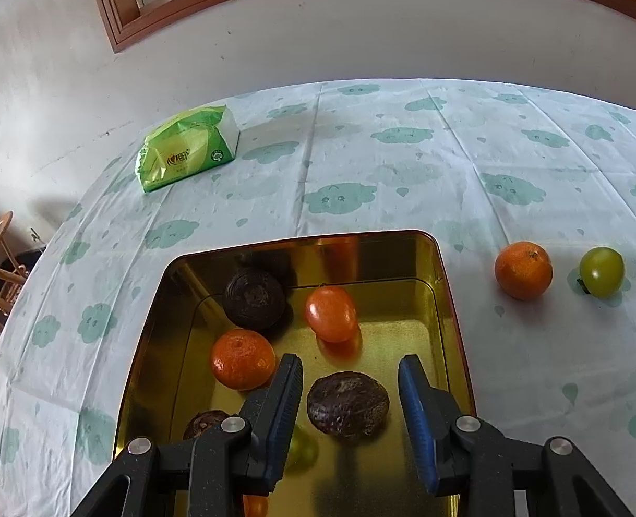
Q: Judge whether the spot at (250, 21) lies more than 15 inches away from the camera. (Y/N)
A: Y
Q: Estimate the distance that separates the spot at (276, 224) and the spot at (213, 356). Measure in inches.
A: 5.5 inches
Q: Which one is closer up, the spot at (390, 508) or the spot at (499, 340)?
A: The spot at (390, 508)
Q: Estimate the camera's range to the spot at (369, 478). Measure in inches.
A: 5.4 inches
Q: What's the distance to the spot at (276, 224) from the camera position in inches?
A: 11.1 inches
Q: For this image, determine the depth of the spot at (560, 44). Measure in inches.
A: 19.4 inches
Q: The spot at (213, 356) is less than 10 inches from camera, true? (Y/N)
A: Y
